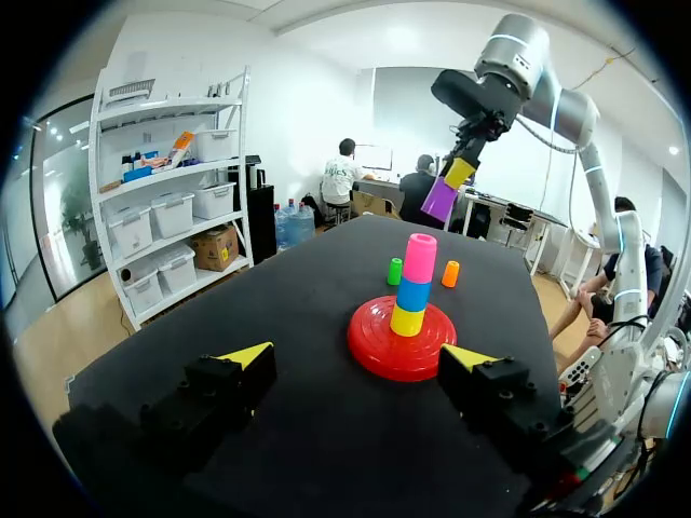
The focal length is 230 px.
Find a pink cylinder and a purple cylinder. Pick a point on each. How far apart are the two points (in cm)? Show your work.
Pink cylinder: pixel (421, 253), depth ≈ 25.7 cm
Purple cylinder: pixel (437, 205), depth ≈ 26.8 cm
Difference in the image plane ≈ 6.7 cm
Depth difference = 26.8 - 25.7 = 1.1 cm
Total distance = √(difference in the image plane² + depth difference²) = √(6.7² + 1.1²) = 6.8 cm
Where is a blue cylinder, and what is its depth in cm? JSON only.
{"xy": [414, 296], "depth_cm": 28.6}
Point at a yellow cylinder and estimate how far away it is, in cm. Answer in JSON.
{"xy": [406, 323], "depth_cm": 30.7}
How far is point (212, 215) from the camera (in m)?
1.306
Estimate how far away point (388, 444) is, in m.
0.188
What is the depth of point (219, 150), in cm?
116.5
